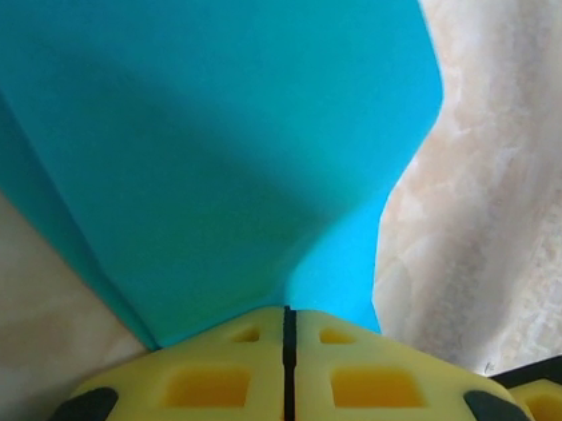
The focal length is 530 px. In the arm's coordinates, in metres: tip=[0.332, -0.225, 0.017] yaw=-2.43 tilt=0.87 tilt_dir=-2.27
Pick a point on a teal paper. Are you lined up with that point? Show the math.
Teal paper: pixel (180, 2)
Where the gripper would land, going straight down: (281, 330)
Offset right in the picture ≈ -0.020 m
Offset up in the picture ≈ 0.058 m
Picture right, in the arm's axes = (cos(yaw), sin(yaw)) = (cos(-2.43), sin(-2.43)) = (-0.757, -0.653)
Picture up, in the arm's axes = (-sin(yaw), cos(yaw)) = (0.653, -0.757)
Move = offset right * picture right + offset up * picture up = -0.020 * (-0.757, -0.653) + 0.058 * (0.653, -0.757) = (0.053, -0.031) m
Goal = tip + move = (0.332, -0.225) + (0.053, -0.031) = (0.385, -0.256) m
Length of the move = sqrt(0.053^2 + (-0.031)^2) = 0.061 m
Lined up (within 0.02 m)? 0.061 >= 0.02, so no
